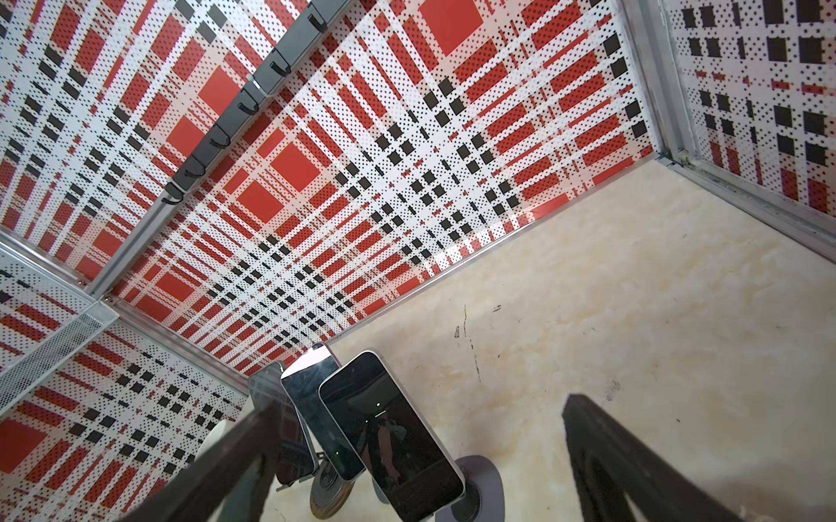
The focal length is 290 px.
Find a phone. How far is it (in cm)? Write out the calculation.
Position in the image: (413, 470)
Opposite edges: (361, 459), (421, 417)
Size in pixels = √((421 - 361)² + (459 - 417)²) = 73 px
True size ≈ 6.9 cm
Distance = focal length × true size / size in pixels = 290 × 6.9 / 73 = 27.4 cm
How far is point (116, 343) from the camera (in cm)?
74.2
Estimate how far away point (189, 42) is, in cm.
46.1
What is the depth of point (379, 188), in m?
0.594
